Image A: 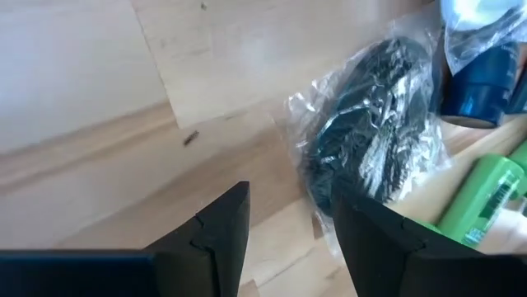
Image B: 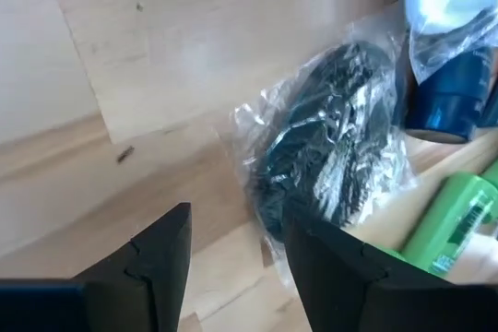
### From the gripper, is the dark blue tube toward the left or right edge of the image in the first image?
right

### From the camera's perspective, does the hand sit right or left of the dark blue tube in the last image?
left

